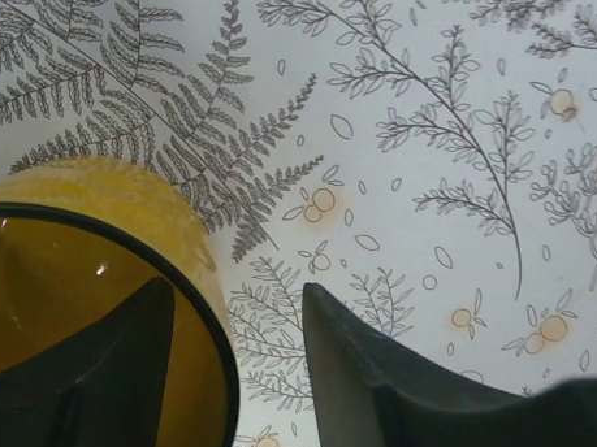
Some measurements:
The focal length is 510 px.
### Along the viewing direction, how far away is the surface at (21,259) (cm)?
16.8

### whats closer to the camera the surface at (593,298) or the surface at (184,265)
surface at (184,265)

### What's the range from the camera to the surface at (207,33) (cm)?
16.6

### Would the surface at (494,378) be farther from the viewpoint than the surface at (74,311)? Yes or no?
Yes.

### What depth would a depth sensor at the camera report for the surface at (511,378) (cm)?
22.9

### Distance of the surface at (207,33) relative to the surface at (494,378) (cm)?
18.3

